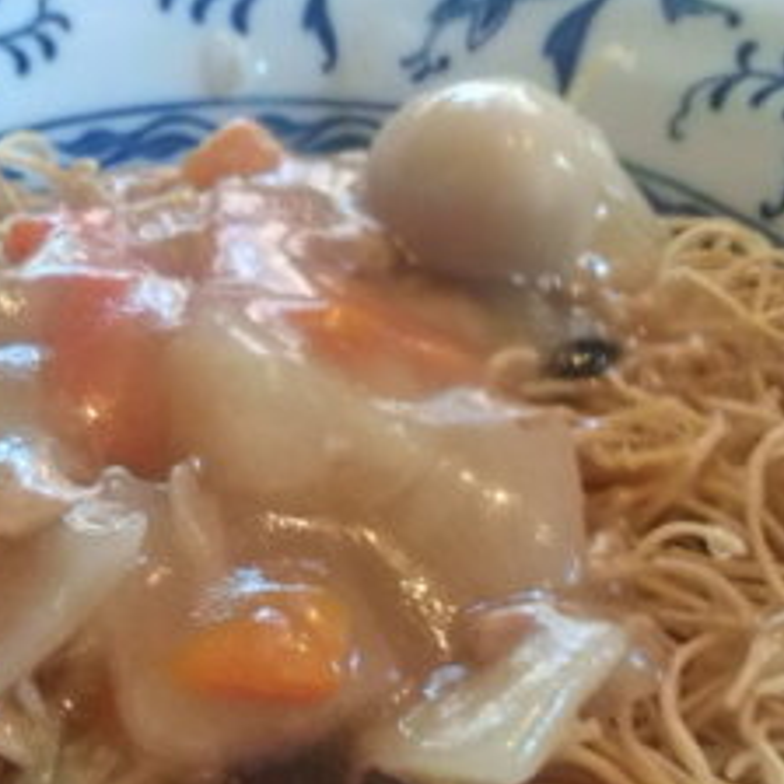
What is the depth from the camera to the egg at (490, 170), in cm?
20.5
